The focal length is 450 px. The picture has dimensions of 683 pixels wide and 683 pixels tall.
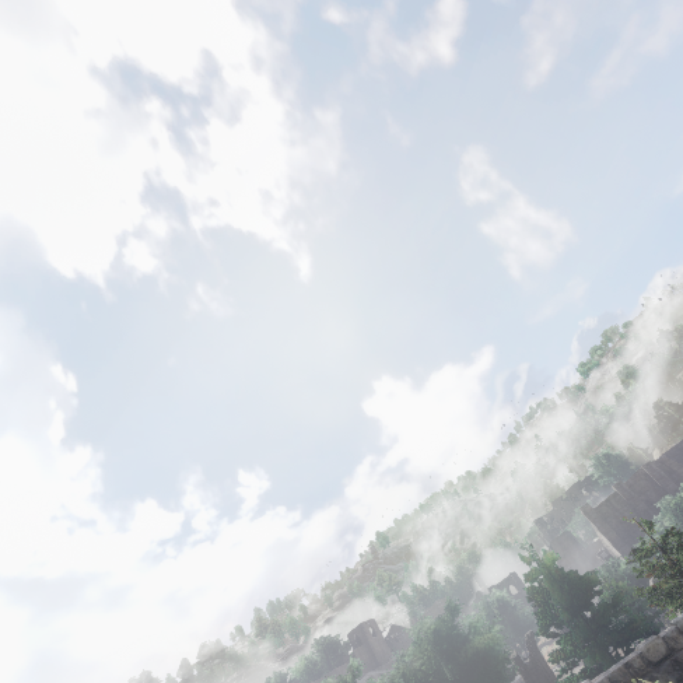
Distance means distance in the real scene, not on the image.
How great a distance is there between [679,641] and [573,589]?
53.2 feet

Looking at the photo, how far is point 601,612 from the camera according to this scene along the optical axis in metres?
23.1

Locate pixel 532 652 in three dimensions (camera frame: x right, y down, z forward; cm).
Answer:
(1892, 3082, 4098)

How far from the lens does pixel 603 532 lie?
51778 millimetres

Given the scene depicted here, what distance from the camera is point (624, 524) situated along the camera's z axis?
51.5 metres

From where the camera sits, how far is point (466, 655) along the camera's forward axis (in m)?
37.1

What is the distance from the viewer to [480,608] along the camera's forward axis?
62826 millimetres

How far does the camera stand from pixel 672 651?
1038 centimetres

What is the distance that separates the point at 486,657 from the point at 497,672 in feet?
4.45

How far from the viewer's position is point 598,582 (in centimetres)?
2354

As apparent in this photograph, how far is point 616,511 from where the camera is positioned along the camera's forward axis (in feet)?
172

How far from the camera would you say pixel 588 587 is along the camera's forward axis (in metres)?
23.8

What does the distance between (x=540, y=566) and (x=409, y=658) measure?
20.3 metres

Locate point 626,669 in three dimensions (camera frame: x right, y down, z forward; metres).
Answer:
(7.33, 8.46, 10.53)

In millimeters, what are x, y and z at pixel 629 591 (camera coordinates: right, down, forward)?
(22461, 19582, 32358)
